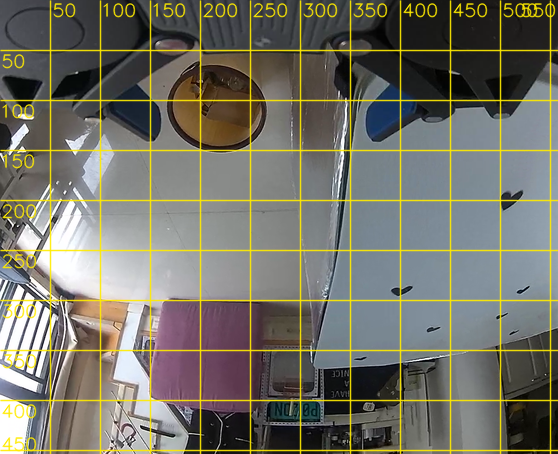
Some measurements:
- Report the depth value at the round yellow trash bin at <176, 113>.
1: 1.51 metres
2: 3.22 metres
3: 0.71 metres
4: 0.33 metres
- 3
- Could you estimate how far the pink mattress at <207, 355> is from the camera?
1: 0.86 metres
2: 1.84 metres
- 2
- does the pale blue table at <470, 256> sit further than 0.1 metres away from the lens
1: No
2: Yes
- 2
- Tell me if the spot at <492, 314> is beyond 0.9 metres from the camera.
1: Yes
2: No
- 2
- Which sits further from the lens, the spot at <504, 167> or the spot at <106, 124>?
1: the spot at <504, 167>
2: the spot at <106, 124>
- 2
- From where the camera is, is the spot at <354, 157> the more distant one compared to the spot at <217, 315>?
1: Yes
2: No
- 2
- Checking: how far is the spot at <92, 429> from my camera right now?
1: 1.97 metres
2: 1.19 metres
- 1
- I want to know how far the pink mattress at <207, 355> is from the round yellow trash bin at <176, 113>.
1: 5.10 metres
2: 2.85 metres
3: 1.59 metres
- 3
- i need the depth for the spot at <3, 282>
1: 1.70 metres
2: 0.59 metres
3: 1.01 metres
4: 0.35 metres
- 1
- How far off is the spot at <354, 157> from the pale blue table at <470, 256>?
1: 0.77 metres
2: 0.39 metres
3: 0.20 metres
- 3
